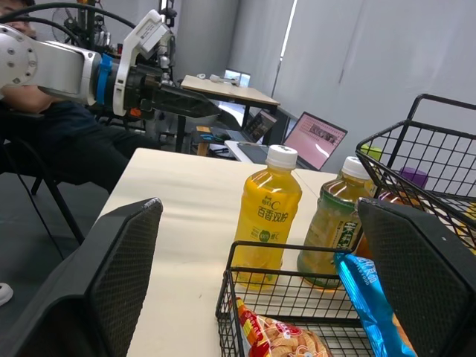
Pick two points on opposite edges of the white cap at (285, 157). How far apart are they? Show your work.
Real span ≈ 3.0 cm
Edge pixels: (268, 153), (296, 160)
Apparent span = √((296 - 268)² + (160 - 153)²) = 29 px
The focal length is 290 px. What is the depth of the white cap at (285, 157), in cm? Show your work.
Depth = focal length × real span / apparent span = 290 × 3.0 / 29 = 30.0 cm
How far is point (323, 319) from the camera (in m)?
0.30
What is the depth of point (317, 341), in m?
0.21
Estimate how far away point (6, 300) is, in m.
1.05
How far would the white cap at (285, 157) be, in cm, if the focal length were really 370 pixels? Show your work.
Depth = focal length × real span / apparent span = 370 × 3.0 / 29 = 38.3 cm
